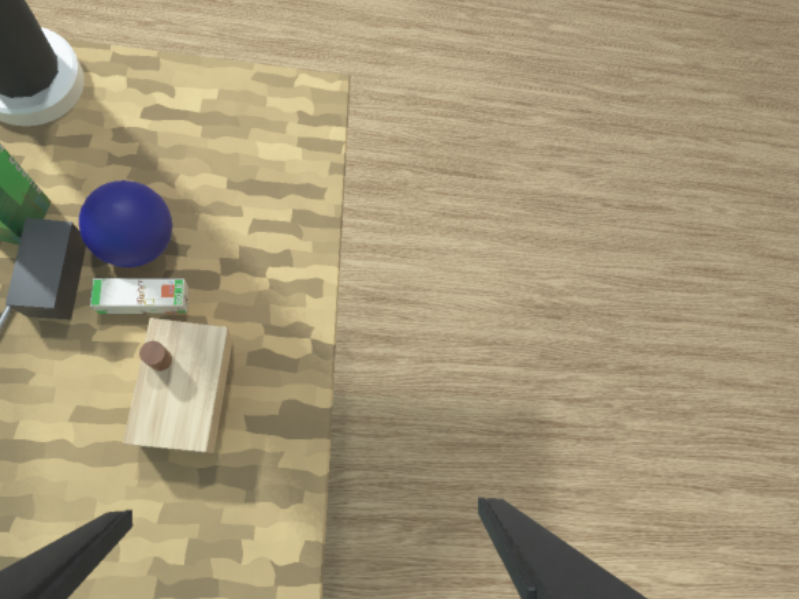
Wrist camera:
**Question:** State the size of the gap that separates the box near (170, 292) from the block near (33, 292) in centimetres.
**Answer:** Around 1.8 centimeters

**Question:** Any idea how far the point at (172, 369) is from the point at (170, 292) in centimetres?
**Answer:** Around 6.8 centimeters

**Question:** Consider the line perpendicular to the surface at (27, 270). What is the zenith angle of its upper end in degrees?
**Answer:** Around 0 degrees

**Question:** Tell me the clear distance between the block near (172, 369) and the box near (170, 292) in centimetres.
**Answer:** Around 1.5 centimeters

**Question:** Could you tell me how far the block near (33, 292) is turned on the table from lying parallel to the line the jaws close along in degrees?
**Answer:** Around 86 degrees

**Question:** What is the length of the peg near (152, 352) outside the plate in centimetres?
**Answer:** Around 2.7 centimeters

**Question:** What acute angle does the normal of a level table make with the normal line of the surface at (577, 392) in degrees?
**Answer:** Around 0 degrees

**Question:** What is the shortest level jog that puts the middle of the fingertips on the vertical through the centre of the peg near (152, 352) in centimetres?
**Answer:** Around 12.0 centimeters

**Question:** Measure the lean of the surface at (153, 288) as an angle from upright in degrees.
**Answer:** Around 90 degrees

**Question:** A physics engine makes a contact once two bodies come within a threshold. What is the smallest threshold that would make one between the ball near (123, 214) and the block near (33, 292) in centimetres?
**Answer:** Around 0.6 centimeters

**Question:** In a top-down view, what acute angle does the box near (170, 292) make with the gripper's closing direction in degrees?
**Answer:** Around 0 degrees

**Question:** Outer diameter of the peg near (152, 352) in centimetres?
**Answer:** Around 1.6 centimeters

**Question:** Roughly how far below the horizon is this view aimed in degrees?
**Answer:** Around 70 degrees

